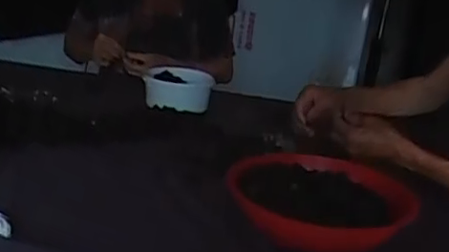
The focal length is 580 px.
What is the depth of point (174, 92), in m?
1.24
